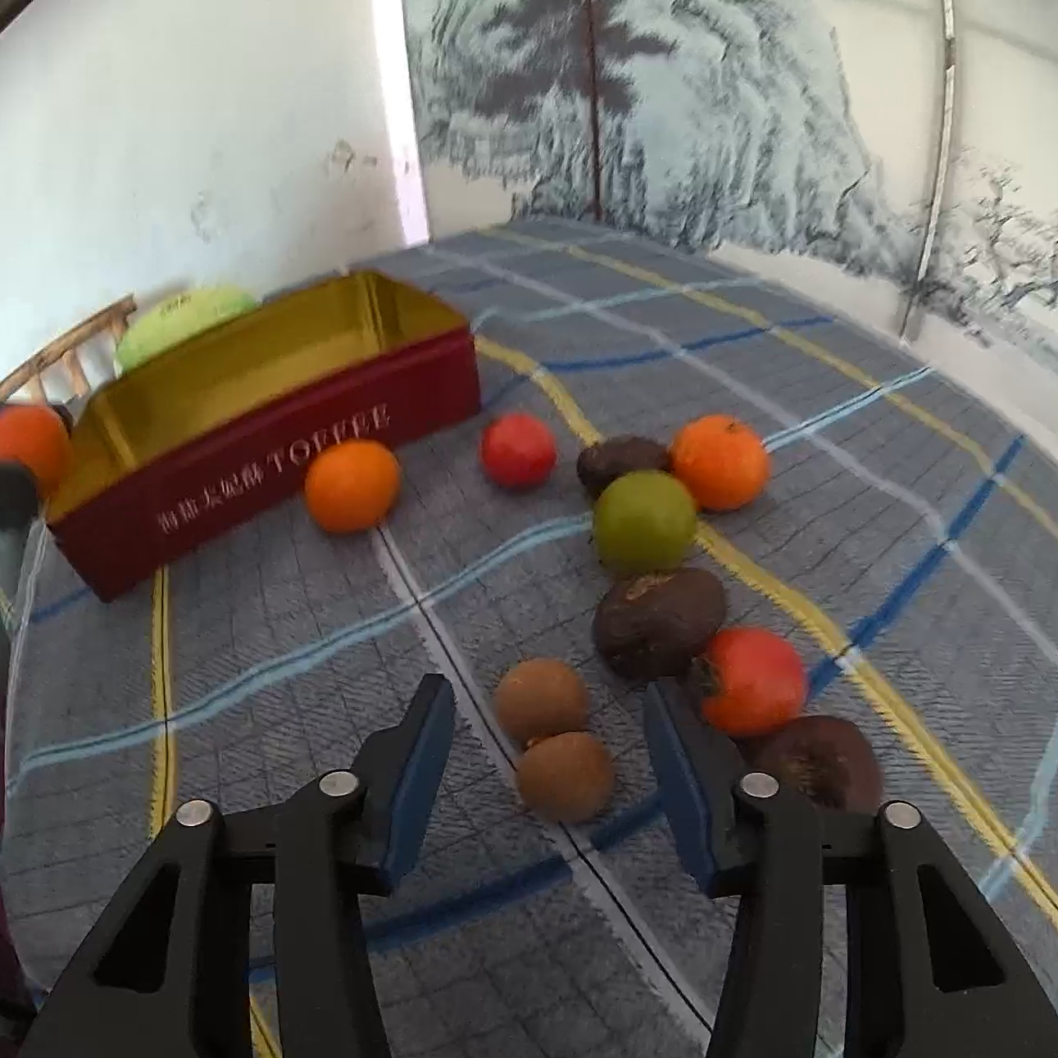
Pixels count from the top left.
Q: Width of the red tomato at pixel 519,452 please.
A: 3.1 centimetres
Q: From the camera, how far is the green fruit at pixel 647,519?
A: 15.9 centimetres
Q: What's the straight distance from the orange at pixel 719,456 over to the green fruit at pixel 647,519?
A: 5.1 centimetres
